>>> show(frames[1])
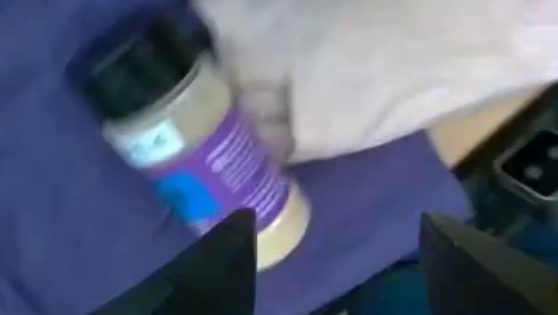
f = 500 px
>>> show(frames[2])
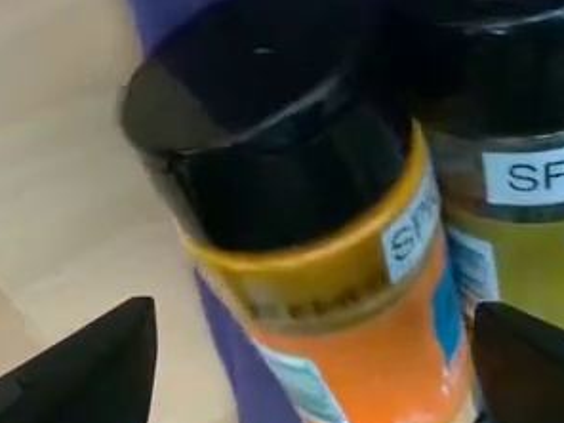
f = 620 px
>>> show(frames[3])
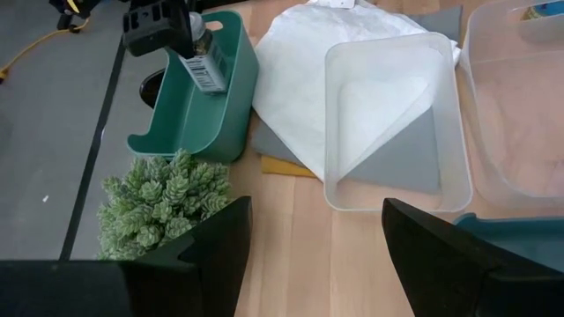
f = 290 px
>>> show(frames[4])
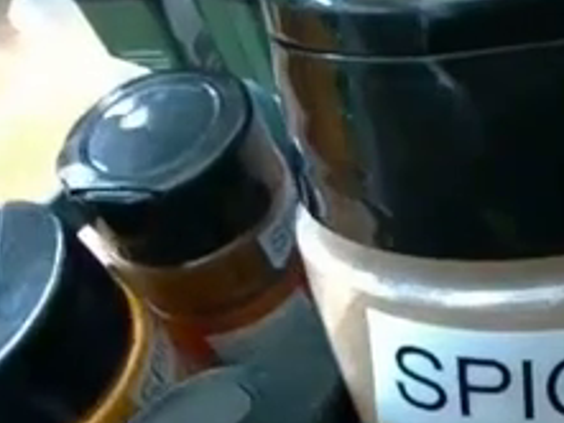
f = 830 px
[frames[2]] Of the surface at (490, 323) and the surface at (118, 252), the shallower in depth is the surface at (490, 323).
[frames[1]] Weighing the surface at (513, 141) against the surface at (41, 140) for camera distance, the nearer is the surface at (41, 140).
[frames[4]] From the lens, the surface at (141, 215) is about 17.6cm away.
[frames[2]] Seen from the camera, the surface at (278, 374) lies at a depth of 12.6cm.
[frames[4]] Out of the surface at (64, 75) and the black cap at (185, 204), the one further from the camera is the surface at (64, 75).
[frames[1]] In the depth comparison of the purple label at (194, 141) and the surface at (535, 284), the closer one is the surface at (535, 284).
